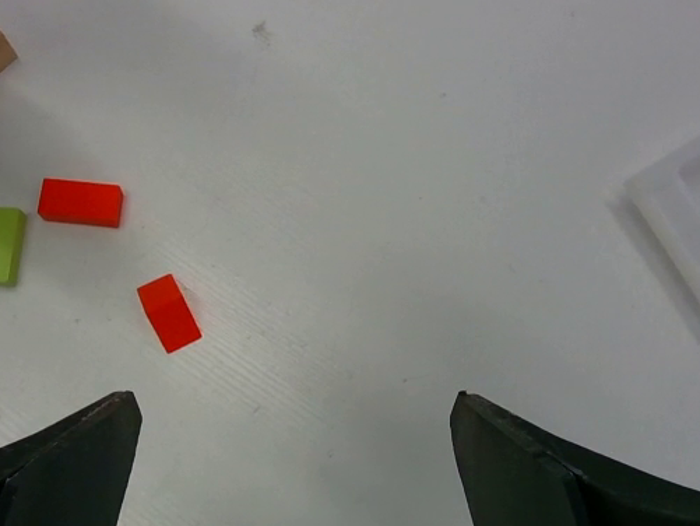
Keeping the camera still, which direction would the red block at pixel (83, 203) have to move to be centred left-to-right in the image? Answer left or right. right
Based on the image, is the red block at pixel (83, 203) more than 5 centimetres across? no
